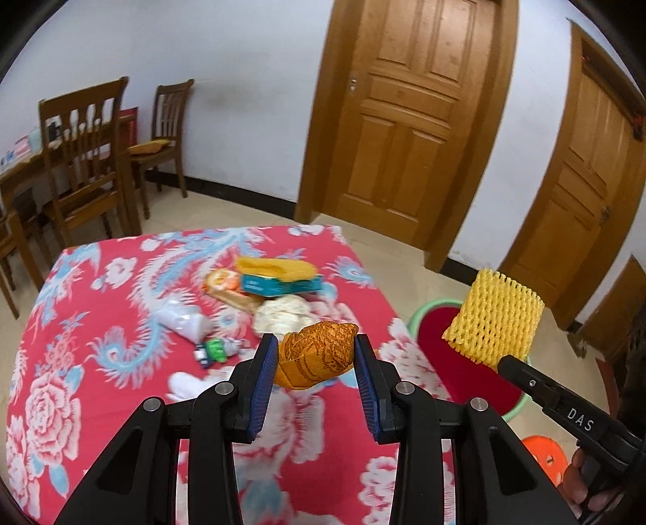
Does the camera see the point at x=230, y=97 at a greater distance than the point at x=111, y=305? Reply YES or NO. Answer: YES
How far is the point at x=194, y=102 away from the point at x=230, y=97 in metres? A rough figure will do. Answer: 0.3 m
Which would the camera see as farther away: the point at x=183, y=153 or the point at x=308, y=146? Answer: The point at x=183, y=153
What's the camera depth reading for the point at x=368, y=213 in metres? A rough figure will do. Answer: 1.6 m
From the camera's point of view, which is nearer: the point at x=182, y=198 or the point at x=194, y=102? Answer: The point at x=194, y=102
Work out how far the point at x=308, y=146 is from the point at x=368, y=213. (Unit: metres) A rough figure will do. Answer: 0.6 m
